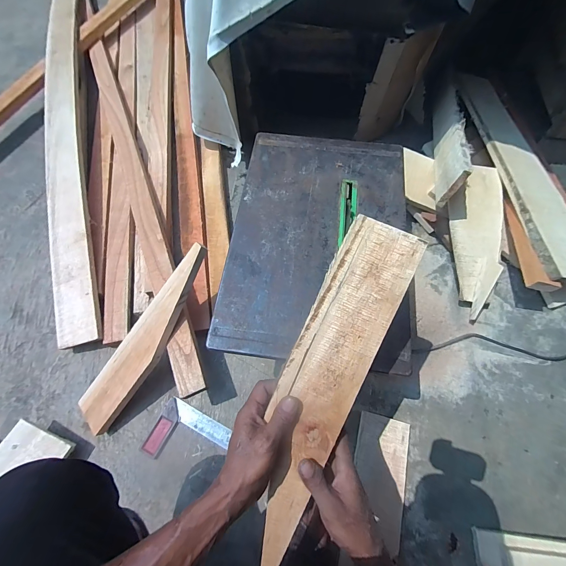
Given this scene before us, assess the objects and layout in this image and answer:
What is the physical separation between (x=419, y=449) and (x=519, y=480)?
7.91 inches

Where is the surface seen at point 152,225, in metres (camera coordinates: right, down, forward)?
(-0.331, -0.145, 0.746)

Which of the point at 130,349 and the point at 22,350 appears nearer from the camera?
the point at 130,349

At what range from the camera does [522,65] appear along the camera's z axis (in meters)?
1.017

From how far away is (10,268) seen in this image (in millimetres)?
782

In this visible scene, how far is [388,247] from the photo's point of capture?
364mm

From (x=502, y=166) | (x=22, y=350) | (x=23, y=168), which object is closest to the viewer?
(x=22, y=350)

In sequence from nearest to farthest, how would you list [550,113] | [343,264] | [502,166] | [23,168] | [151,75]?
[343,264] → [502,166] → [550,113] → [23,168] → [151,75]

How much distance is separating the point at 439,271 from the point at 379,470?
0.510 metres

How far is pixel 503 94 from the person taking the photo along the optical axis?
3.227 ft

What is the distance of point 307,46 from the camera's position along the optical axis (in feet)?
2.594

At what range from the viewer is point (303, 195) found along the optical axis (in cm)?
60.7

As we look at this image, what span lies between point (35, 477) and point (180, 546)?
0.583 feet

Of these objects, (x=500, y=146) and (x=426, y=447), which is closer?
(x=426, y=447)

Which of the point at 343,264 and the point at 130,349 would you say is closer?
the point at 343,264

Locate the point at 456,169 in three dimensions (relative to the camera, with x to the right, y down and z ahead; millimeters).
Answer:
(389, -254, 662)

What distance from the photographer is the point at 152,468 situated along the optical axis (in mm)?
606

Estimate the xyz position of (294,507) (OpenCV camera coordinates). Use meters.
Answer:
(0.015, 0.289, 0.379)

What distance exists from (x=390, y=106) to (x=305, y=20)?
33.0 centimetres

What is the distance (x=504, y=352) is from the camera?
0.712 m

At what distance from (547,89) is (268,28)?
2.762 feet

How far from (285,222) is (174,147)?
60.9cm

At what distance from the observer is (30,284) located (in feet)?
2.522
